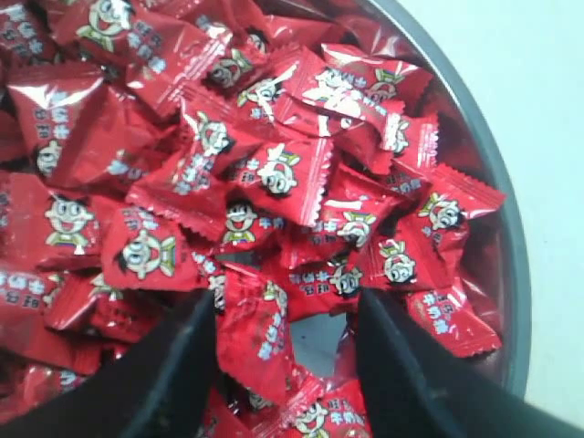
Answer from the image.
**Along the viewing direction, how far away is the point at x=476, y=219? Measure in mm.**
Around 169 mm.

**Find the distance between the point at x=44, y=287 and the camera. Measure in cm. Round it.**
Around 12 cm.

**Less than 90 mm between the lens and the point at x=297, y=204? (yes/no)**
No.

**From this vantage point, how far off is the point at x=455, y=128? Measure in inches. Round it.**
Around 7 in.

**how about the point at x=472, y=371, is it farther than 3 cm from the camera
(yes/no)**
Yes.

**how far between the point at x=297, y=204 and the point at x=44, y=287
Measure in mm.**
Around 74 mm.

